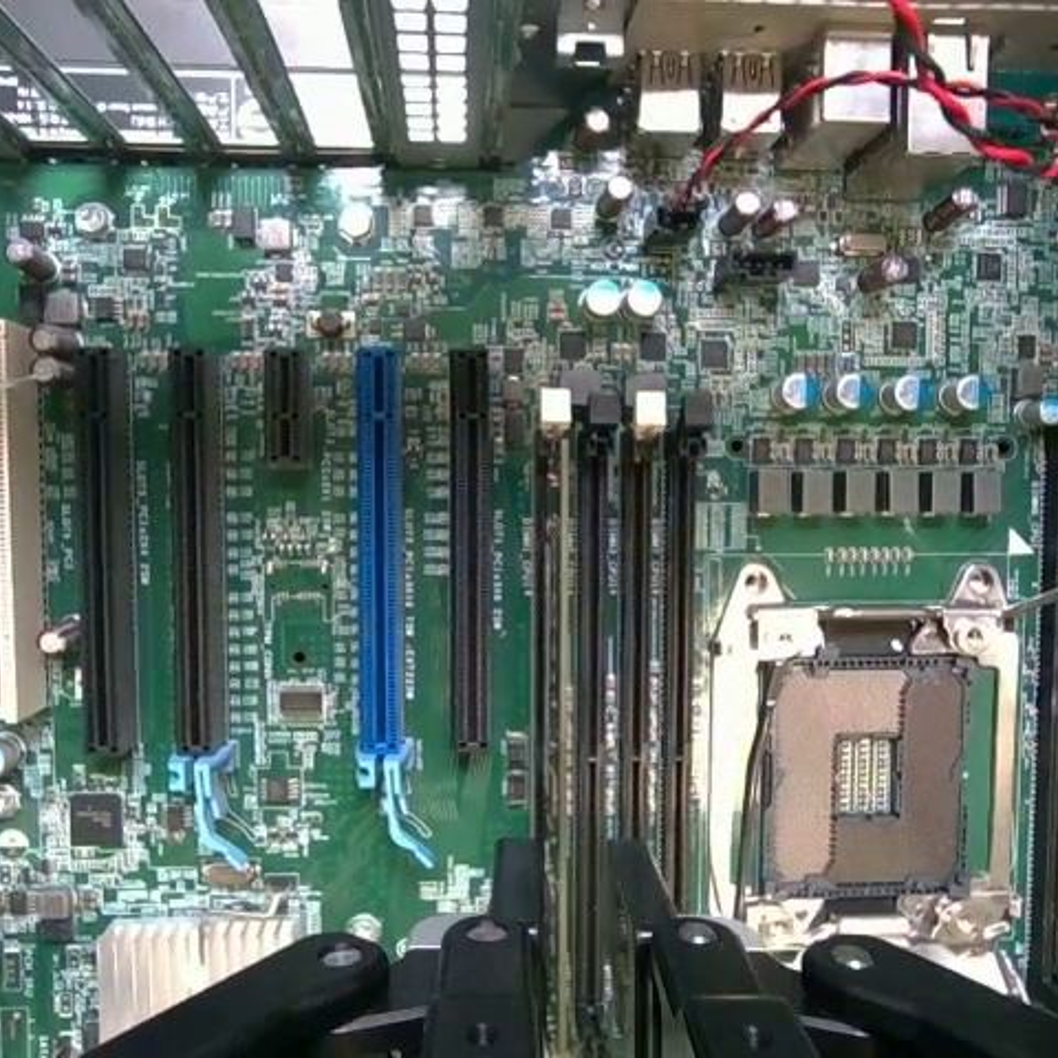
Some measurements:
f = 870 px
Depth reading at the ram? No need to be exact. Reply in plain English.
The camera is 21 cm from the ram.
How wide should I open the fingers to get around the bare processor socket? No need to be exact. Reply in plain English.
5 cm or so.
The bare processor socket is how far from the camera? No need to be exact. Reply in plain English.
Roughly 21 cm from the viewpoint.
